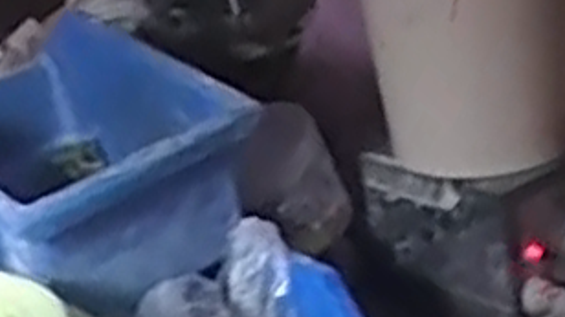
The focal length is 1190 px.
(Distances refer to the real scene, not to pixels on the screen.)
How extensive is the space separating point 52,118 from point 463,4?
232 mm

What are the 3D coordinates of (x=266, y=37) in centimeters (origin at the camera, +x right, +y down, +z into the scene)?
(-0.9, -7.6, 75.7)

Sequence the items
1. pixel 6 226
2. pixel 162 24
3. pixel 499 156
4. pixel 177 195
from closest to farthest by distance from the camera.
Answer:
pixel 6 226, pixel 177 195, pixel 499 156, pixel 162 24

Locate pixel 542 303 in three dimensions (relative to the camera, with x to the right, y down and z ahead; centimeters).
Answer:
(12.6, 7.1, 57.0)

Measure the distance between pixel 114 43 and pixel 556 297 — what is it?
0.804 feet

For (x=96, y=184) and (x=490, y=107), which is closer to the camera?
(x=96, y=184)

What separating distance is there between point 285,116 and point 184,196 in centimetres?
9.6

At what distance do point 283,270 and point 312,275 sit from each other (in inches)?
0.56

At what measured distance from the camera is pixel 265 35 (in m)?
0.756

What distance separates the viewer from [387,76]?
0.592 m

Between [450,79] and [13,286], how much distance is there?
226mm

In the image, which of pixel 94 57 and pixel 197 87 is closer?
pixel 197 87

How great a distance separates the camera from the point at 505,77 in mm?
562

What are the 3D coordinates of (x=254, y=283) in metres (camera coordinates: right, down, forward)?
(-0.013, 0.057, 0.544)

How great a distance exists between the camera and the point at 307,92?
77.6 centimetres

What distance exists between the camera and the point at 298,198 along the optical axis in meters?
0.601

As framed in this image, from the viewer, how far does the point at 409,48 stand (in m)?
0.569

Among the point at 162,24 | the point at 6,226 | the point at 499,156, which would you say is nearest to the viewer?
the point at 6,226

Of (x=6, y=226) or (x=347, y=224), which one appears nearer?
(x=6, y=226)

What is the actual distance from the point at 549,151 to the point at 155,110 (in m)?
0.192

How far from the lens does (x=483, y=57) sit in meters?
0.557

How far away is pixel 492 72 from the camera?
56.0 cm

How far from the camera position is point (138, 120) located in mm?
596
